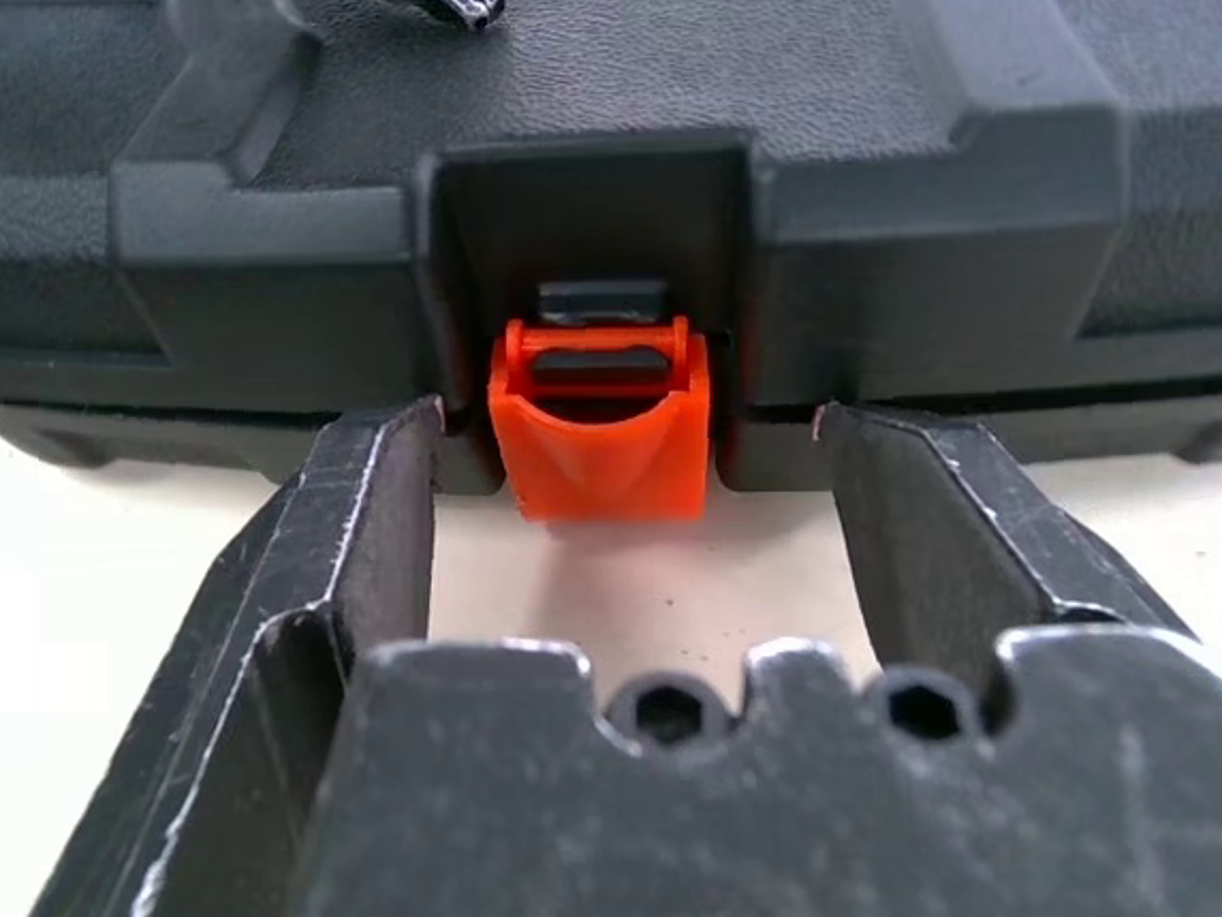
**Question:** Edge to edge, how wide is the small orange latch?
**Answer:** To grasp the small orange latch, the gripper must open about 0.027 m.

**Question:** Depth reading at the small orange latch?
**Answer:** In camera coordinates, the small orange latch has a depth of 0.099 m.

